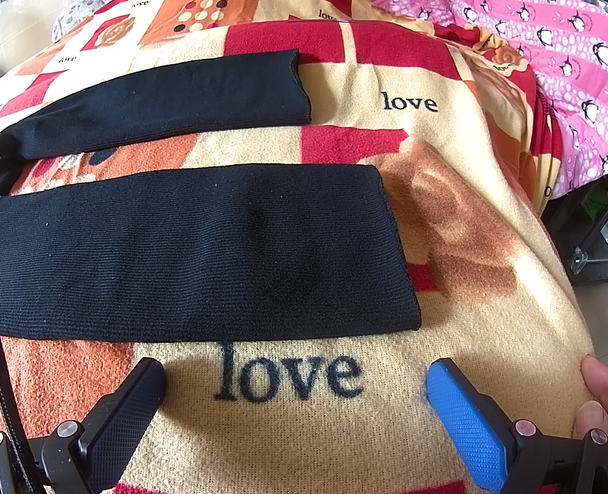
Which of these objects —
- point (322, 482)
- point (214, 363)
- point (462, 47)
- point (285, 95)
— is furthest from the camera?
point (462, 47)

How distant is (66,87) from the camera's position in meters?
0.265

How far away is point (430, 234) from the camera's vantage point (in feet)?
0.513

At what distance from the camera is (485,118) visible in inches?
9.24

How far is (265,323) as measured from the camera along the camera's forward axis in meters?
0.113

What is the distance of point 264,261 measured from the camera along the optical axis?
0.130 meters

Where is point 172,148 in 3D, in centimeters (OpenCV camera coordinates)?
(-9.9, -7.7, 21.2)

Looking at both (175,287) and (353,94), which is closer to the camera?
(175,287)

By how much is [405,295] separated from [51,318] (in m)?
0.162

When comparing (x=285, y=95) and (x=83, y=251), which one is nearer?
(x=83, y=251)

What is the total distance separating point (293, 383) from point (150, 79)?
0.306 m

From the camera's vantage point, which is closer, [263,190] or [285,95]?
[263,190]

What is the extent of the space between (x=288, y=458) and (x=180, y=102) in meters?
0.268

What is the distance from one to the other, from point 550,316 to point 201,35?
40.9 cm

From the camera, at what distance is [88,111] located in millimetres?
232

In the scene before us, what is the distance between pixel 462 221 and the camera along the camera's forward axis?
16.3 centimetres

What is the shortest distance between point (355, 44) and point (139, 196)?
27.2 cm

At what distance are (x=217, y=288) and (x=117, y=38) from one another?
2.562ft

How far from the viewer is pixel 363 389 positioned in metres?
0.104

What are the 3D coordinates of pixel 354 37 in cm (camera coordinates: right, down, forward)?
(5.8, -23.5, 28.1)

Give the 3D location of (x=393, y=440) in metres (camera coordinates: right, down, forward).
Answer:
(0.033, 0.068, 0.090)

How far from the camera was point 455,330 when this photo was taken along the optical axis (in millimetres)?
120

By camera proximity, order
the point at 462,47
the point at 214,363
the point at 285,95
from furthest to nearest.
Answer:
the point at 462,47, the point at 285,95, the point at 214,363
